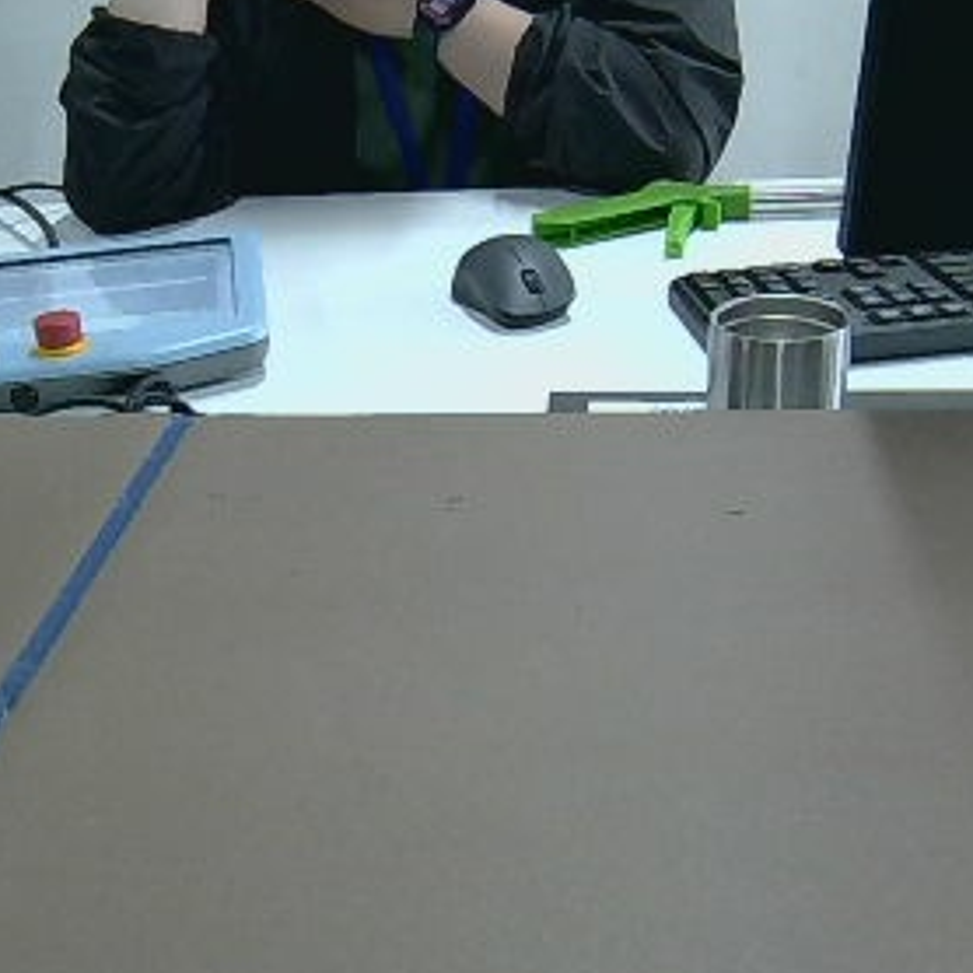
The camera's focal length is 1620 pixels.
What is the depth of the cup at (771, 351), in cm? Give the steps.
Real size ~ 5.6 cm
Endpoints: (708, 351), (848, 351)
Apparent size = 848 - 708 = 140 px
Distance = focal length * real size / apparent size = 1620 * 5.6 / 140 = 64.8 cm
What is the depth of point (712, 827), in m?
0.422
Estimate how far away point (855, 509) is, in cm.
56.8
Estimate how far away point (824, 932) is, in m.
0.385
